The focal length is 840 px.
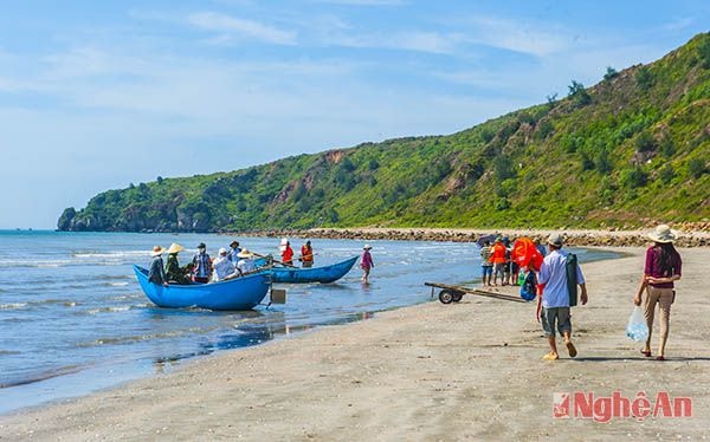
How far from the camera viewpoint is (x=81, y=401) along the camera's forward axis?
1162cm

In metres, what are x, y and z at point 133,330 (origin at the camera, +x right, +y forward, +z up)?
(-5.58, 21.20, -2.75)

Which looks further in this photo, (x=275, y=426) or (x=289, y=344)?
(x=289, y=344)

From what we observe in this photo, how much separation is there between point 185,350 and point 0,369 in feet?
11.6

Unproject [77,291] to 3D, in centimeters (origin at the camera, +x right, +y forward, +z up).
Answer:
(-1151, 3497, -292)

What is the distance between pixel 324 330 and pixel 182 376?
7.00 m

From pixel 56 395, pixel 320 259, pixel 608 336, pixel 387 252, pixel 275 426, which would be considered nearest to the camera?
pixel 275 426

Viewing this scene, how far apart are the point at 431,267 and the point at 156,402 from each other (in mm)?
39550

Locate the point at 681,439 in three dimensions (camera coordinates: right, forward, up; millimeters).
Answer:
(3156, 8164, -2114)

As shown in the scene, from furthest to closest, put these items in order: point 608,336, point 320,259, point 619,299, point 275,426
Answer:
point 320,259 > point 619,299 > point 608,336 > point 275,426

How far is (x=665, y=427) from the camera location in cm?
859

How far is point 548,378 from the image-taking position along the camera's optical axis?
11.2 m

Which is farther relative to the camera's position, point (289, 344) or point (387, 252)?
point (387, 252)

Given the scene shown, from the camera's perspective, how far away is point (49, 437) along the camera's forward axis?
9.20m

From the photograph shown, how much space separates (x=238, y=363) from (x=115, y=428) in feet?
16.5

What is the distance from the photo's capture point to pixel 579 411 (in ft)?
30.5

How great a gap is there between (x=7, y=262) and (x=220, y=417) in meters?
56.4

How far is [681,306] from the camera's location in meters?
20.0

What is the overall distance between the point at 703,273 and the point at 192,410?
1042 inches

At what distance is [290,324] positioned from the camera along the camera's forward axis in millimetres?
21859

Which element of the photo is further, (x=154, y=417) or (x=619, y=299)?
(x=619, y=299)

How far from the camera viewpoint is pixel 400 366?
12.8 m

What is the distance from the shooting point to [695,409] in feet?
30.5
